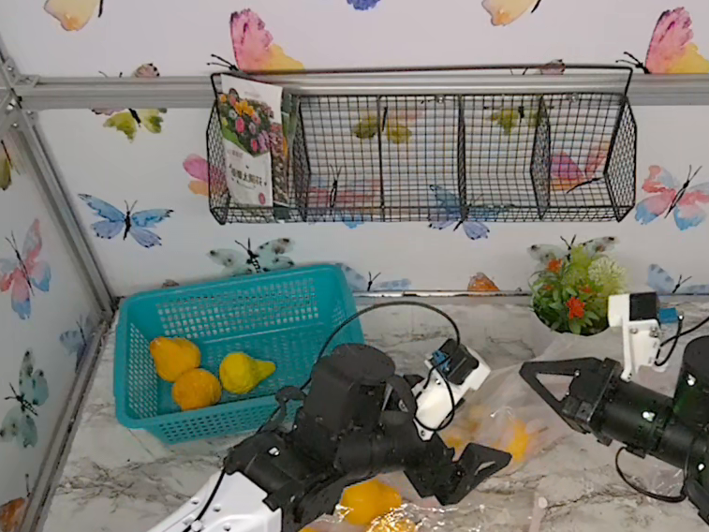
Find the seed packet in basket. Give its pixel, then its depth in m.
(249, 128), 0.907 m
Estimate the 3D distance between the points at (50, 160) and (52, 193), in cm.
4.9
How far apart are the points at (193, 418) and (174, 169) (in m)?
0.386
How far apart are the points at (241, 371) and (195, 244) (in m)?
0.267
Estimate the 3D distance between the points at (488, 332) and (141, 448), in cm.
57.9
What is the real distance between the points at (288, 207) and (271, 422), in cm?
39.5
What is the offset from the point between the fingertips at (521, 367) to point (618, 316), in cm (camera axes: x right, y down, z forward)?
8.6, -4.9, -4.4
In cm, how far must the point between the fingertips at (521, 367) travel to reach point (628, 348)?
10.9
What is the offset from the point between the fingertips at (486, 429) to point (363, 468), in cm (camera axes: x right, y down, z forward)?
-12.3, 2.6, -10.8
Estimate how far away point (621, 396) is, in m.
0.640
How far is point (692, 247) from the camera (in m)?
1.180
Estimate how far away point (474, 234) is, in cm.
120.0
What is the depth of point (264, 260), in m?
1.221
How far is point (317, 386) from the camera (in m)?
0.578
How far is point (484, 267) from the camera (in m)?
1.216
